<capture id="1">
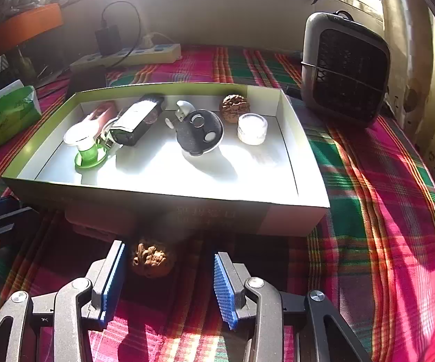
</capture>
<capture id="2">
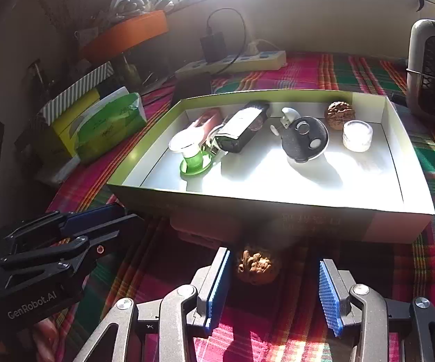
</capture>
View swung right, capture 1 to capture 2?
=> no
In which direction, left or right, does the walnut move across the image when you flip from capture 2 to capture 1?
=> left
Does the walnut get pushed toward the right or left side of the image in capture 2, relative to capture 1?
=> right
